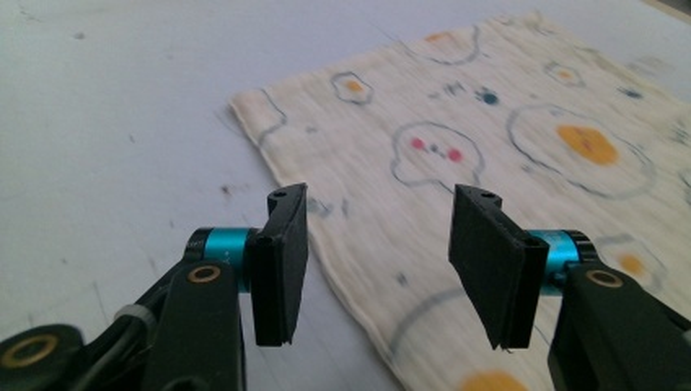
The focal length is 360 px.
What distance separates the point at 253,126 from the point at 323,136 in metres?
0.038

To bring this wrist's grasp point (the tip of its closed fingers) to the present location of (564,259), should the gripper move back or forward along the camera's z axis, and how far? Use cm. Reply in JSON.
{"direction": "back", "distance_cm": 3.8}

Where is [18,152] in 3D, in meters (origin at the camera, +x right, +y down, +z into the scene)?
(-0.149, -0.020, 0.160)

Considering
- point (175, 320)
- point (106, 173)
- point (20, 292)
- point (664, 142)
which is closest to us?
point (175, 320)

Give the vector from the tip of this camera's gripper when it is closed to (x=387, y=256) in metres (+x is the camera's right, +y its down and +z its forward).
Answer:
(0.008, 0.019, 0.040)

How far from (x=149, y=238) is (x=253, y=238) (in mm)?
92

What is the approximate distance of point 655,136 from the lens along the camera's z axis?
237mm

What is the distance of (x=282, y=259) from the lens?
0.073m

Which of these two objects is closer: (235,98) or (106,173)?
(106,173)

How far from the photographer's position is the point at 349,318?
0.135 metres

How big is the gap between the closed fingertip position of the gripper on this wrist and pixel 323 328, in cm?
4.9

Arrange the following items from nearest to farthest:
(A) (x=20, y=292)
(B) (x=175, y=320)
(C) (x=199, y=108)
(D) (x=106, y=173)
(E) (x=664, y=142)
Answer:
(B) (x=175, y=320) < (A) (x=20, y=292) < (D) (x=106, y=173) < (C) (x=199, y=108) < (E) (x=664, y=142)

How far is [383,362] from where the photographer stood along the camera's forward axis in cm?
12.7

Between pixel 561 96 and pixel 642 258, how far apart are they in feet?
0.419

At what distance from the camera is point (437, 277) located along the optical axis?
5.93 inches

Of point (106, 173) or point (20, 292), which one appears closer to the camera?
point (20, 292)

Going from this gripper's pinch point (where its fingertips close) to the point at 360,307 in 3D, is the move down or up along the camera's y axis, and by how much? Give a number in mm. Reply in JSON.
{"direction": "down", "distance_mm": 36}

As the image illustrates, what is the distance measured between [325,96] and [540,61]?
7.23 inches

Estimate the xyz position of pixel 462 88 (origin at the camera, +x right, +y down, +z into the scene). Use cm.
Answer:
(7.8, -7.2, 23.8)

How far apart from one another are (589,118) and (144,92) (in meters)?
0.281

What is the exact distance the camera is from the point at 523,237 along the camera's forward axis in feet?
0.243

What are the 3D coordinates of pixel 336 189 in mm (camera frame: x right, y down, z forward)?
(-5, -3, 172)

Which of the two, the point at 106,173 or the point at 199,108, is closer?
the point at 106,173

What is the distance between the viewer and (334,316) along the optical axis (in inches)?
5.31

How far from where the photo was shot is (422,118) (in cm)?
21.4

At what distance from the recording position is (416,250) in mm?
158

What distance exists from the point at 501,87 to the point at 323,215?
0.552 ft
